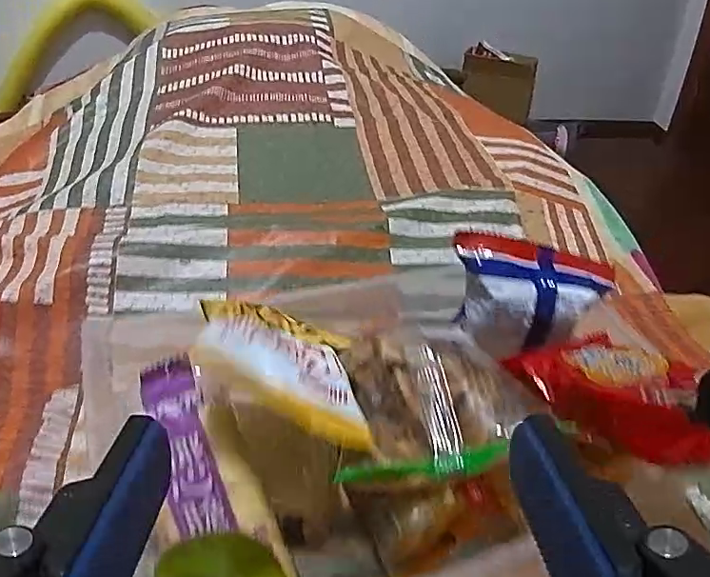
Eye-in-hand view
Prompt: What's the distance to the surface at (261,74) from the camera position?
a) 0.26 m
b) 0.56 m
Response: b)

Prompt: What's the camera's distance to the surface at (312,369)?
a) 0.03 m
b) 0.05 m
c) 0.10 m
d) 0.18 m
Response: d)

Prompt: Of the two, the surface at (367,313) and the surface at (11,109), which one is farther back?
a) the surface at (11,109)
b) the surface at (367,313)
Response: a)

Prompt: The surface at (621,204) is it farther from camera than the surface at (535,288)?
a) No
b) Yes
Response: b)

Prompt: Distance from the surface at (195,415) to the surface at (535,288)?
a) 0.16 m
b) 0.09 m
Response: a)

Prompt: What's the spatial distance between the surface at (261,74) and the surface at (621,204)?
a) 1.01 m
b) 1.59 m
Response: b)

